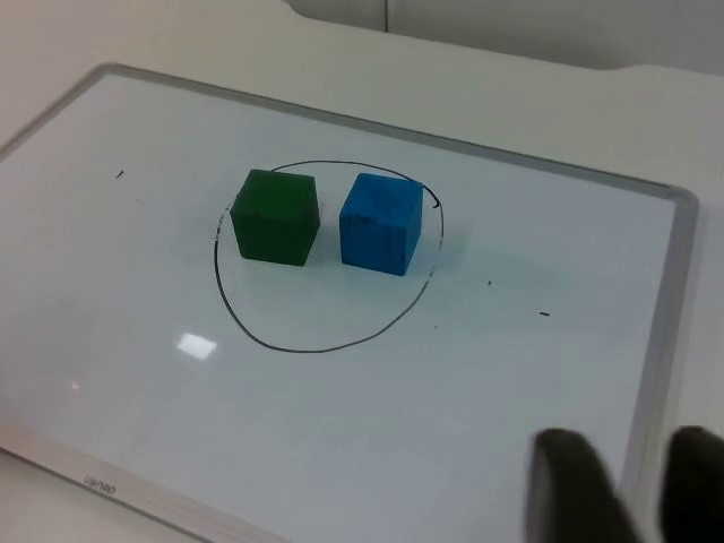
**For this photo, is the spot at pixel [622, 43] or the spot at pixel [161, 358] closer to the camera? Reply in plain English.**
The spot at pixel [161, 358] is closer to the camera.

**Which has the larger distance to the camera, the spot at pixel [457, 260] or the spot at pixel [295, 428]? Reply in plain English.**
My answer is the spot at pixel [457, 260].

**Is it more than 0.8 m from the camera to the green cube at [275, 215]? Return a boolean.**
false

